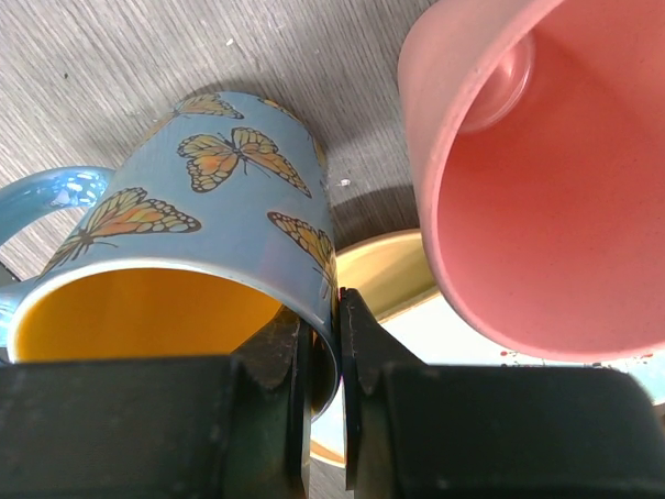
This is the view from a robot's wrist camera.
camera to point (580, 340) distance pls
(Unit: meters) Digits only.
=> 0.104
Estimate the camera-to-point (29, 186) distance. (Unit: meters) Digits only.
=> 0.166
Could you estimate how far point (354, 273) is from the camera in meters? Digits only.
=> 0.226
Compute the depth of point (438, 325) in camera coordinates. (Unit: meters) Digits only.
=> 0.225
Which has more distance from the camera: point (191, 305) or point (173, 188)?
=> point (191, 305)
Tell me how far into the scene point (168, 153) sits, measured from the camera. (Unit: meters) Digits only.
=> 0.131
